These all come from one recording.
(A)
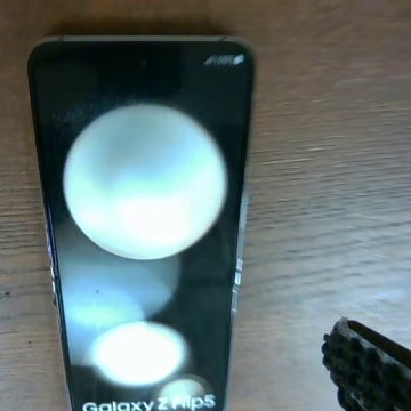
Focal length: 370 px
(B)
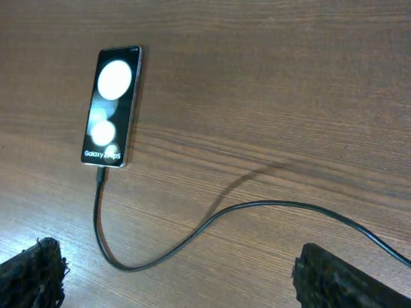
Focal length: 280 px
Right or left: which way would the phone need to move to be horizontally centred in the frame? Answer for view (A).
right
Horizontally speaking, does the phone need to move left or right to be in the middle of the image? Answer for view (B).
right
